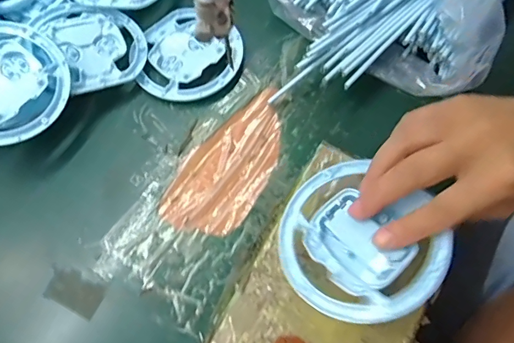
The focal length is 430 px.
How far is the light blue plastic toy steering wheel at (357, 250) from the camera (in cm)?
27.7
